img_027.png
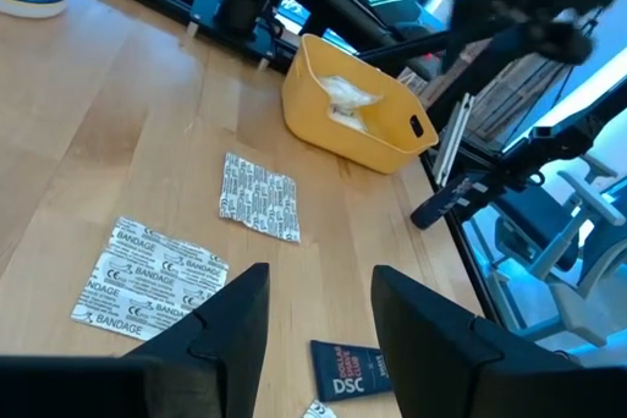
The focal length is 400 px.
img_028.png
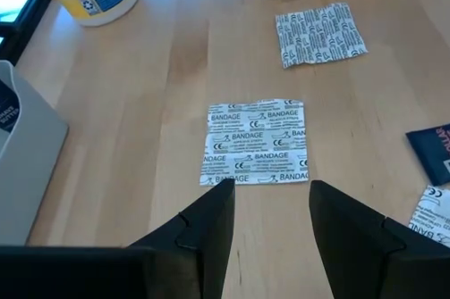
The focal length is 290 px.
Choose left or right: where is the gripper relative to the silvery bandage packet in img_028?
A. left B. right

A. left

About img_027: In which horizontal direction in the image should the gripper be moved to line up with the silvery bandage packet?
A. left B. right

A. left

